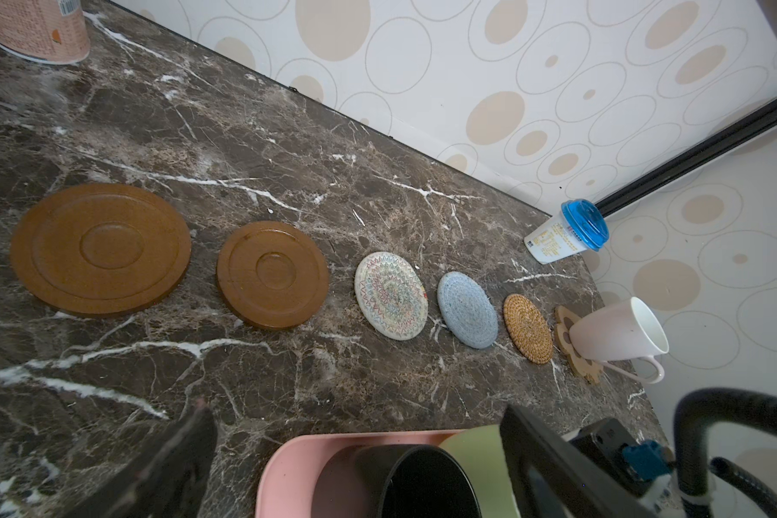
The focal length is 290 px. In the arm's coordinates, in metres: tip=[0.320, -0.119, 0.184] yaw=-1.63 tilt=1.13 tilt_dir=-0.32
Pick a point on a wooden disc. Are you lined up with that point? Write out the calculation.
Wooden disc: pixel (102, 240)
Where the gripper would land if lowered straight down: (249, 447)
Error right in the image ≈ -0.142 m
Error up in the image ≈ 0.128 m
Image right, in the arm's axes = (cos(yaw), sin(yaw)) = (cos(-1.63), sin(-1.63)) = (-0.059, -0.998)
Image up, in the arm's axes = (-sin(yaw), cos(yaw)) = (0.998, -0.059)
Move = error right × image right + error up × image up = -0.142 × (-0.059, -0.998) + 0.128 × (0.998, -0.059) = (0.136, 0.134) m
Target = tip + move = (0.320, -0.119) + (0.136, 0.134) = (0.456, 0.015) m
Length of the move = √(0.136² + 0.134²) = 0.191 m
Lined up (within 0.02 m)? 0.191 ≥ 0.02, so no
